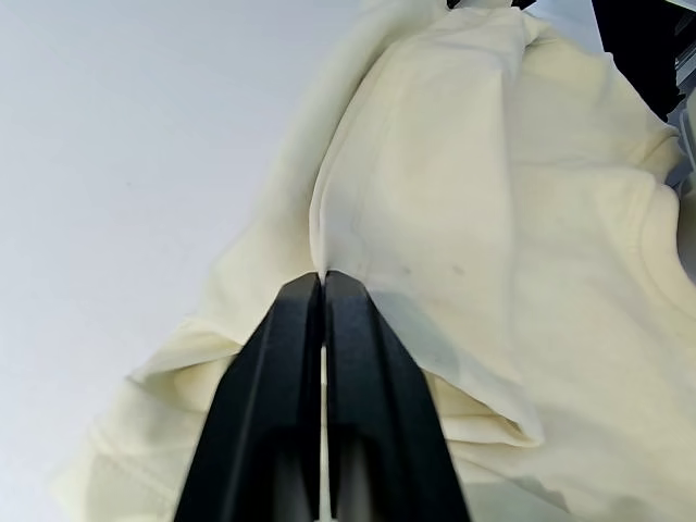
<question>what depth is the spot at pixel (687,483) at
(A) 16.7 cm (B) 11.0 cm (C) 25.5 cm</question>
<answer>B</answer>
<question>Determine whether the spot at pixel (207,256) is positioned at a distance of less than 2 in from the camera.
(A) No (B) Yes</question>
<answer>A</answer>
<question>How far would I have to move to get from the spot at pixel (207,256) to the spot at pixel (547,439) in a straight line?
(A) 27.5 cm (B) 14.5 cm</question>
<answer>B</answer>
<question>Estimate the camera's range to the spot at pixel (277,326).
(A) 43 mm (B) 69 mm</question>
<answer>B</answer>
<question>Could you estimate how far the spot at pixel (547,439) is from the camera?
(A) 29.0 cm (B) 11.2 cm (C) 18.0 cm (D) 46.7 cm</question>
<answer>B</answer>
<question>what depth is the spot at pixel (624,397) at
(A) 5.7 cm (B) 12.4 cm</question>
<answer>B</answer>
